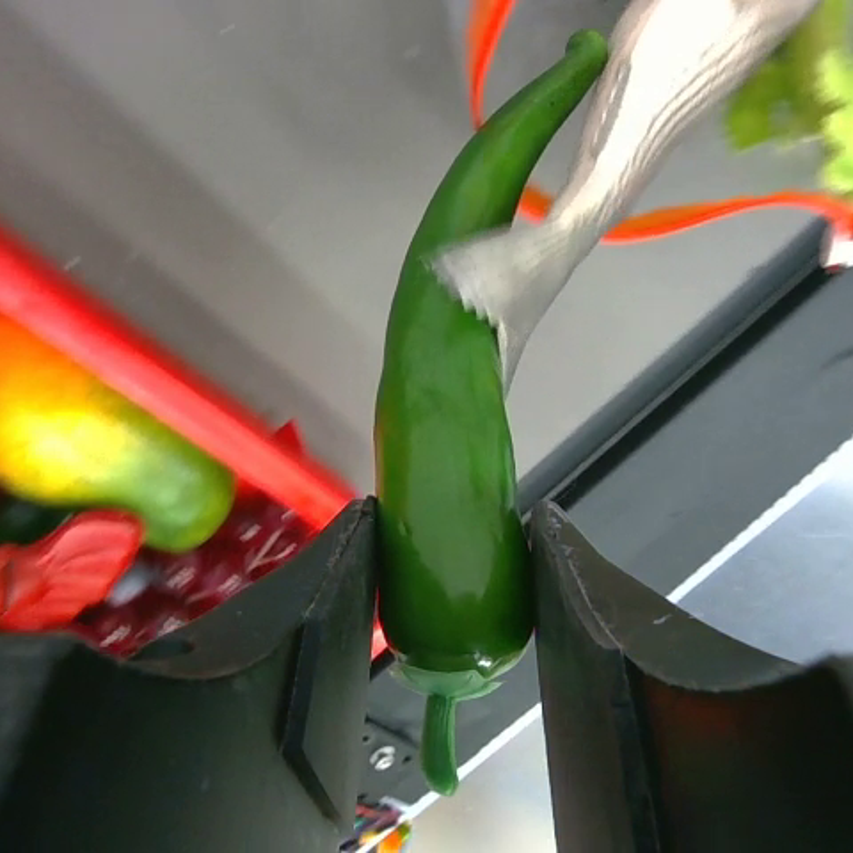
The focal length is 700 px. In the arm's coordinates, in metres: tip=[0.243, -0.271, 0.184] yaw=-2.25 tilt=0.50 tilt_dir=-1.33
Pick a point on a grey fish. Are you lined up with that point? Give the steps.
Grey fish: at (683, 54)
Going straight down, the gripper lands at: (454, 516)
Gap right in the image ~ 0.069 m
Gap up in the image ~ 0.088 m
Image right, in the arm's axes = (cos(yaw), sin(yaw)) = (cos(-2.25), sin(-2.25)) = (-0.628, -0.778)
Image up, in the arm's axes = (-sin(yaw), cos(yaw)) = (0.778, -0.628)
Move = gap right * image right + gap up * image up = 0.069 * (-0.628, -0.778) + 0.088 * (0.778, -0.628) = (0.025, -0.109) m
Target = tip + move = (0.243, -0.271) + (0.025, -0.109) = (0.268, -0.380) m
Distance to move = sqrt(0.025**2 + (-0.109)**2) = 0.112 m
Lined up (within 0.02 m)? 0.112 >= 0.02, so no
